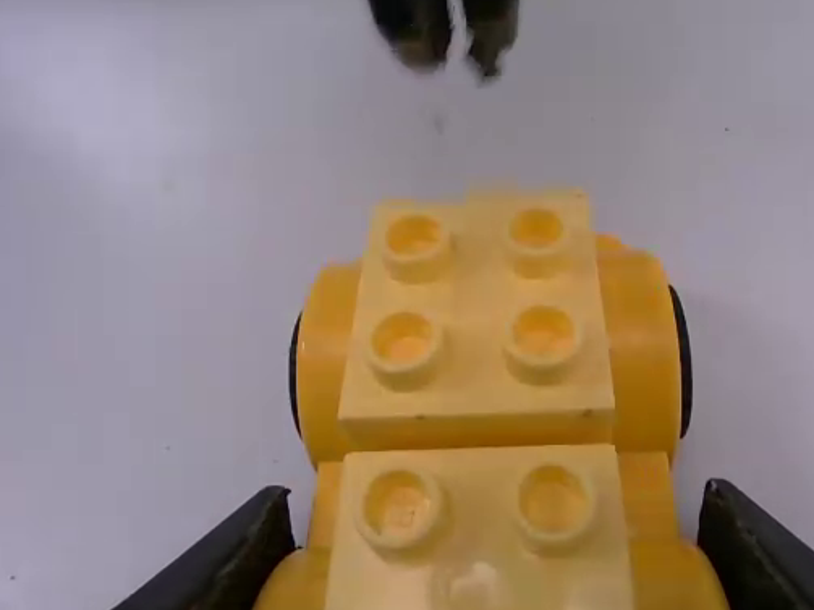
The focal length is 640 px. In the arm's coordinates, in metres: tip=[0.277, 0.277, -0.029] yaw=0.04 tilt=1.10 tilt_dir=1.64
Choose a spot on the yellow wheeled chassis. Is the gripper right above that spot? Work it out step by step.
Yellow wheeled chassis: pixel (479, 364)
Spot straight below the gripper: (498, 523)
Offset right in the image ~ 0.000 m
Offset up in the image ~ 0.008 m
Image right, in the arm's axes = (cos(yaw), sin(yaw)) = (cos(0.04), sin(0.04)) = (0.999, 0.040)
Image up, in the arm's axes = (-sin(yaw), cos(yaw)) = (-0.040, 0.999)
Move = offset right * image right + offset up * image up = 0.000 * (0.999, 0.040) + 0.008 * (-0.040, 0.999) = (0.000, 0.008) m
Goal = tip + move = (0.277, 0.277) + (0.000, 0.008) = (0.277, 0.285) m
Length of the move = sqrt(0.000**2 + 0.008**2) = 0.008 m
Lined up (within 0.02 m)? 0.008 < 0.02, so yes
